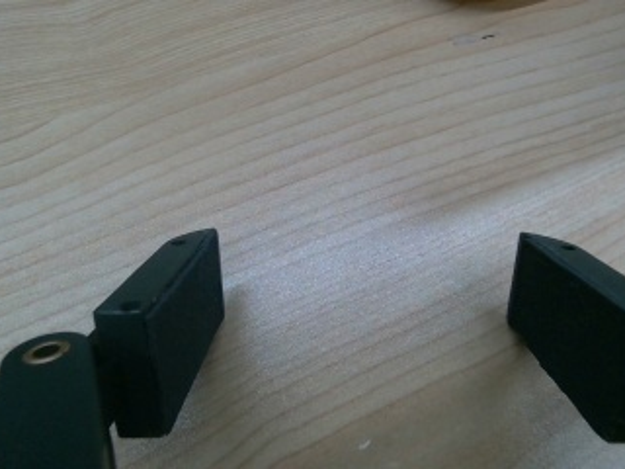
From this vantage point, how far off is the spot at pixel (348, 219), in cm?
It's 12.0 centimetres away.
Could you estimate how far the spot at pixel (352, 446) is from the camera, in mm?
Maybe 94 millimetres.
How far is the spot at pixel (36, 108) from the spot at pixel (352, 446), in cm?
Around 14.2 centimetres.
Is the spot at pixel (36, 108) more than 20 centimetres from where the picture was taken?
No.
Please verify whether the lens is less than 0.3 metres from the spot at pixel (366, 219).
Yes.
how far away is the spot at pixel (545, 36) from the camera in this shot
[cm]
15.4 centimetres from the camera.
